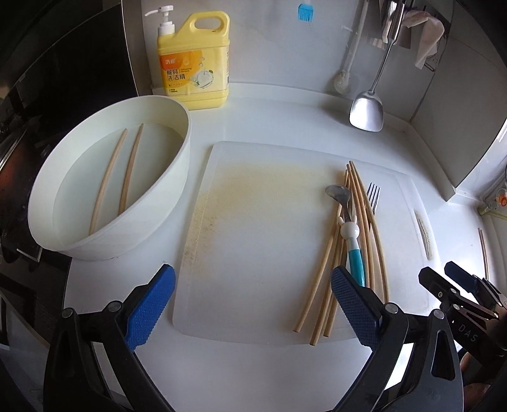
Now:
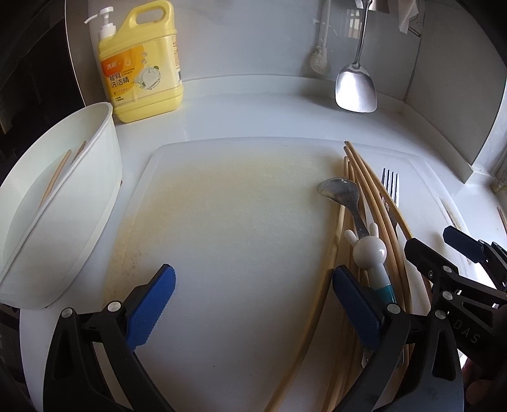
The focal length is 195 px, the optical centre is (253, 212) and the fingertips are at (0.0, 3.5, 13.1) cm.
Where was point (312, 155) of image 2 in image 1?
[325, 166]
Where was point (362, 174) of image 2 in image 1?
[354, 184]
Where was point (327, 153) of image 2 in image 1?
[335, 166]
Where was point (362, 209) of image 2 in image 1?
[350, 208]
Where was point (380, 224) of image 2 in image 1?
[360, 220]
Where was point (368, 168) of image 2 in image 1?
[359, 181]
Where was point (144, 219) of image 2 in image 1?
[215, 196]
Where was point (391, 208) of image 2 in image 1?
[369, 210]
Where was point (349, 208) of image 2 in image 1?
[342, 205]
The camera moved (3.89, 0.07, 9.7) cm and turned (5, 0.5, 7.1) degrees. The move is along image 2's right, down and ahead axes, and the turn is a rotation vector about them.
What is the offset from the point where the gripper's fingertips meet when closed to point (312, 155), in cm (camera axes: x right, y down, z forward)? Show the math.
Match in image 1: (325, 166)
Lens distortion: too large to triangulate
Depth ≈ 18.8 cm
Right of the camera ≈ 6.0 cm
Down from the camera ≈ -5.8 cm
From the fingertips = (right, down, depth) − fingertips = (6.0, -5.8, 18.8) − (0.0, 3.5, 13.1) = (6.0, -9.3, 5.7) cm
Is that point where the fingertips would close? no
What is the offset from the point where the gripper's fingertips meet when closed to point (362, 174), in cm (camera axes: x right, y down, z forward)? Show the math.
Match in image 1: (354, 184)
Lens distortion: too large to triangulate
Depth ≈ 14.6 cm
Right of the camera ≈ 9.3 cm
Down from the camera ≈ -3.2 cm
From the fingertips = (right, down, depth) − fingertips = (9.3, -3.2, 14.6) − (0.0, 3.5, 13.1) = (9.3, -6.7, 1.5) cm
Is that point where the fingertips would close? no
